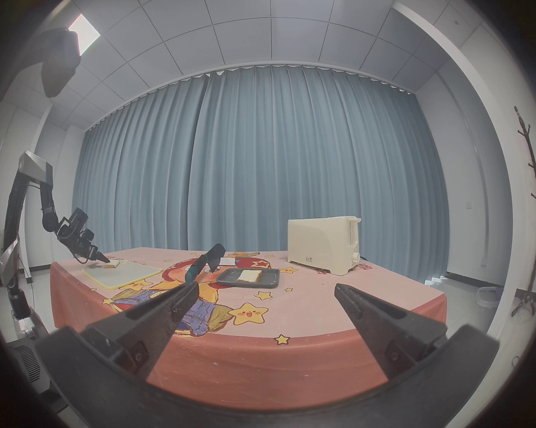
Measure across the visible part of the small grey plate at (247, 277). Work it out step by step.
True span ~ 15.9 cm
Opposite edges: (217, 277), (279, 278)
Apparent span = sqrt((279 - 217)**2 + (278 - 277)**2) = 62 px
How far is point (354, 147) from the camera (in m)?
1.236
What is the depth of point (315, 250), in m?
0.417
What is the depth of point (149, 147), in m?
1.309
